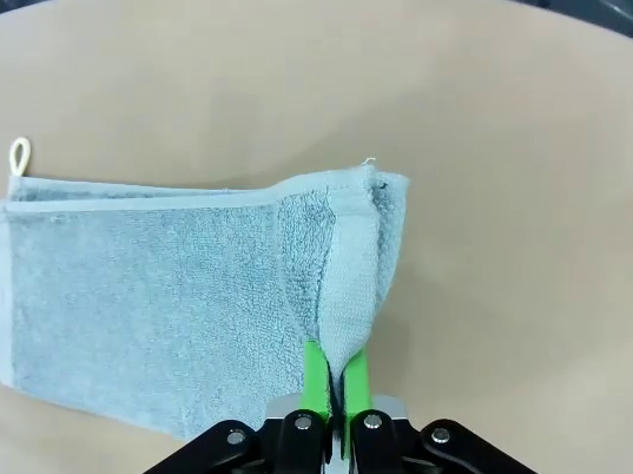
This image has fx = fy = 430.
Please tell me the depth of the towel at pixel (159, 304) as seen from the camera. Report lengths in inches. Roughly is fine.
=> Maybe 11 inches.
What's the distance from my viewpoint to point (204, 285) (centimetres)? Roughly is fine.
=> Roughly 27 centimetres.
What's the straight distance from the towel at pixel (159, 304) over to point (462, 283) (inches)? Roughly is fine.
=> Somewhere around 8 inches.
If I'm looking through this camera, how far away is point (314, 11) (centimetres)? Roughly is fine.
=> 26 centimetres.
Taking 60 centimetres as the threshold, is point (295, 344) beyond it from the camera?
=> No
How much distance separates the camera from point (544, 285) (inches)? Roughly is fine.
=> Roughly 10 inches.
